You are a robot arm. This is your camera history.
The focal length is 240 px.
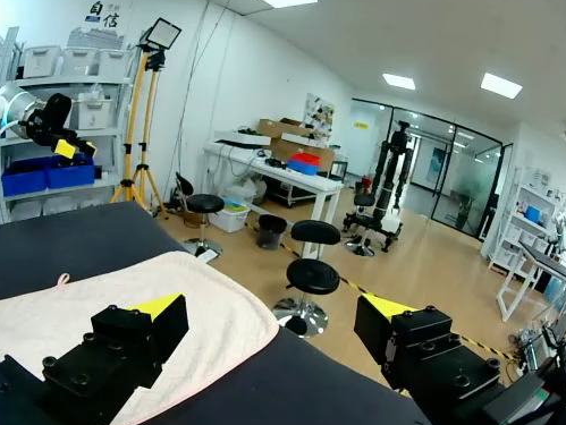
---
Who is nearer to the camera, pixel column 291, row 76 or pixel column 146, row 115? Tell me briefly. Pixel column 146, row 115 is nearer the lens.
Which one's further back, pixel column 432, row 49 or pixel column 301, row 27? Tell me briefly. Pixel column 301, row 27 lies farther out.
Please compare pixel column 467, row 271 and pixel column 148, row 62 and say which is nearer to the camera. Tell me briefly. Pretty sure it's pixel column 148, row 62.
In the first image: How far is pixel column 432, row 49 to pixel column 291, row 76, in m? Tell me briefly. About 2.29 meters apart.
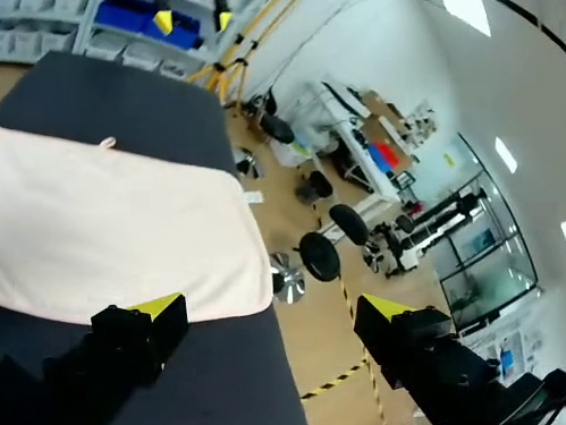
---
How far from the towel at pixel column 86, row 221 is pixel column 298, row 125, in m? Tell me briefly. Looks like 2.94 meters.
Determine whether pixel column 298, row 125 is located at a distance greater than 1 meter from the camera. yes
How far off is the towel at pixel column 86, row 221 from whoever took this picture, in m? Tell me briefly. The towel at pixel column 86, row 221 sits about 0.29 meters away.
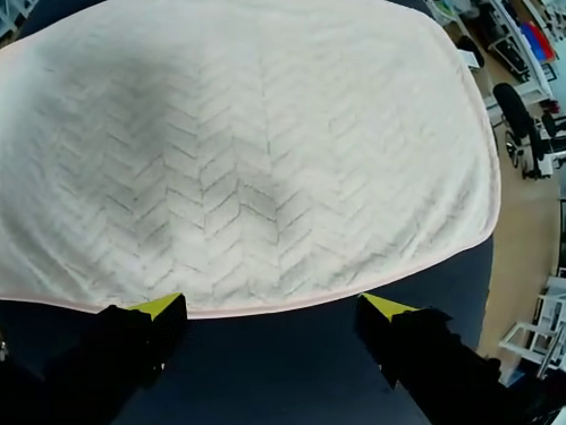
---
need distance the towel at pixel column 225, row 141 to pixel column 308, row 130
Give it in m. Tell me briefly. It's about 0.07 meters.
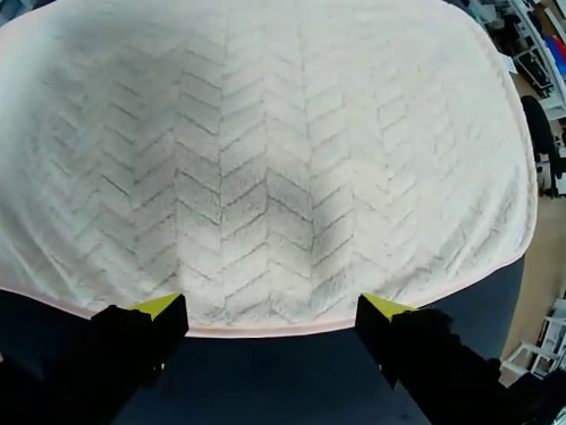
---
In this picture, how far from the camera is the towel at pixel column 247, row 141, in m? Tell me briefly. That's 0.13 meters.
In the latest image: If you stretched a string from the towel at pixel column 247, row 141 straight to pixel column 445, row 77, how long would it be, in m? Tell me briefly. Looks like 0.19 meters.
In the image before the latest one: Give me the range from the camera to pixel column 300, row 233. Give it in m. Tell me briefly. Around 0.18 meters.
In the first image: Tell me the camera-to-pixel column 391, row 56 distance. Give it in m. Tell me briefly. Somewhere near 2.75 meters.
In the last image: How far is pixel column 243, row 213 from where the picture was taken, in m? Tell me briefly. Approximately 0.13 meters.
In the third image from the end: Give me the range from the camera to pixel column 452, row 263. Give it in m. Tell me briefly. Depth: 4.08 meters.
